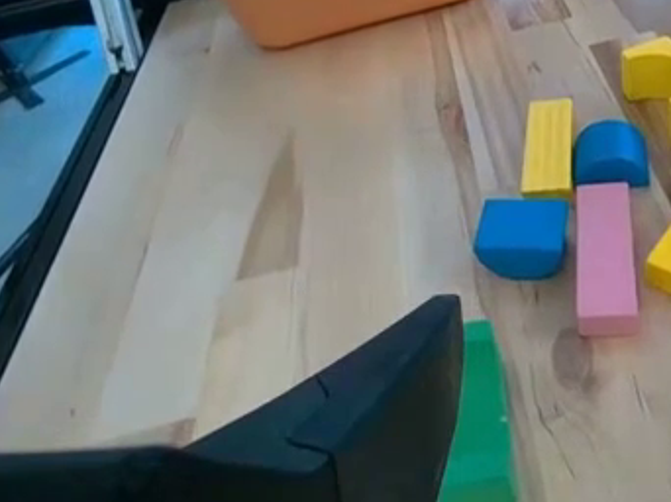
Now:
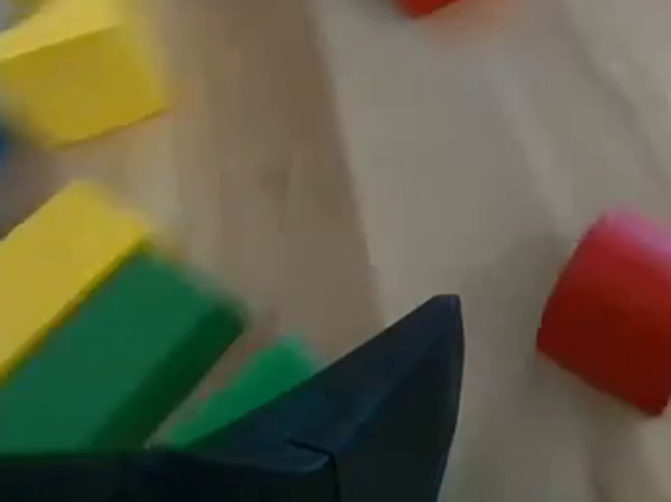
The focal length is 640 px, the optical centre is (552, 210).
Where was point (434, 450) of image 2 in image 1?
on the gripper
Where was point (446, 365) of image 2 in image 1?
on the gripper
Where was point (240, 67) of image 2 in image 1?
out of view
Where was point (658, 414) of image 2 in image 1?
out of view
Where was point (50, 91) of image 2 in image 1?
out of view
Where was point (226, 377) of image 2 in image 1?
out of view
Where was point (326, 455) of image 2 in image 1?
on the gripper
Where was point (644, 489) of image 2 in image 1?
out of view
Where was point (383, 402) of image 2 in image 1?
on the gripper
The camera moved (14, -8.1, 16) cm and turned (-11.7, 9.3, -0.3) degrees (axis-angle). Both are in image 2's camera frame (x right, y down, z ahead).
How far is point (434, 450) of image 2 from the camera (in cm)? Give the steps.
Match in image 1: it moves with the camera, so can't triangulate
Depth by eye ≈ 8.9 cm
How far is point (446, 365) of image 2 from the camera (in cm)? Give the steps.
Match in image 1: it moves with the camera, so can't triangulate
Depth by eye ≈ 9.4 cm
